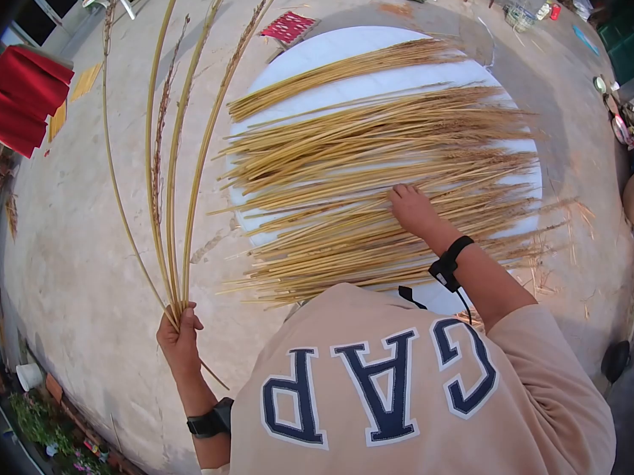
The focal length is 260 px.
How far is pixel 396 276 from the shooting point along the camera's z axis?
1.846 feet

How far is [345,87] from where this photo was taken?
598mm

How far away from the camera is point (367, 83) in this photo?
0.601 m

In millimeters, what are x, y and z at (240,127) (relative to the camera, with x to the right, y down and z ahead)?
(-204, -281, 617)

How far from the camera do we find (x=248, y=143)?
0.586 m

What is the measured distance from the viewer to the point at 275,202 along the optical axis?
0.598m

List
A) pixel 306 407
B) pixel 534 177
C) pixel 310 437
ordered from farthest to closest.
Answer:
pixel 534 177 > pixel 306 407 > pixel 310 437

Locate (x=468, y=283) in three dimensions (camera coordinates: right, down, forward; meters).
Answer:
(0.234, 0.074, 0.356)

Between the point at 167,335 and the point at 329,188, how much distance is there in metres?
0.448

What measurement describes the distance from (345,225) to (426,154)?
263 mm

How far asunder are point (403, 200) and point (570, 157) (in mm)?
2086

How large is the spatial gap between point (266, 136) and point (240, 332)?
1.070 m

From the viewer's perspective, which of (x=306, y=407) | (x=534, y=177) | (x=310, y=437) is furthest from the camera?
(x=534, y=177)

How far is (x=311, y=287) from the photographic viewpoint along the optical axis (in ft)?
1.893

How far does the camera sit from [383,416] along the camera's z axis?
0.530 ft

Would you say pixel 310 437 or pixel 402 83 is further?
pixel 402 83

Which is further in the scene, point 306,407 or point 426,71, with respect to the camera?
point 426,71

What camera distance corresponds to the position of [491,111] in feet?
1.803

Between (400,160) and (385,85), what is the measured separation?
22.8 cm

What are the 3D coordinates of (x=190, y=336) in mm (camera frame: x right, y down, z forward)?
(-181, 136, 318)

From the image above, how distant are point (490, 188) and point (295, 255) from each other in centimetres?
51.3

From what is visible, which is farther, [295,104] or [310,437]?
[295,104]

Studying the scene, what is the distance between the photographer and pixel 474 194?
557mm
